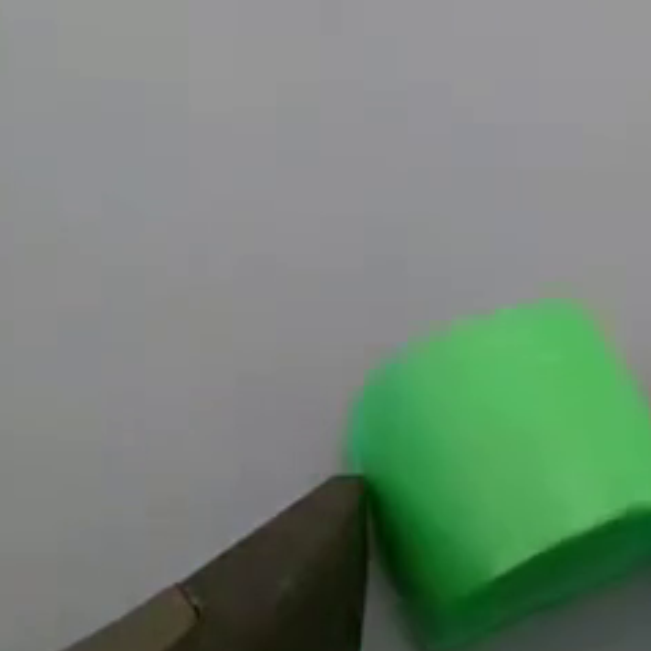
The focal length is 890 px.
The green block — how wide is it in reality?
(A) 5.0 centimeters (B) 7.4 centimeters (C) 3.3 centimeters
C
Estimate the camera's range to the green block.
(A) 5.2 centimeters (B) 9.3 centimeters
B
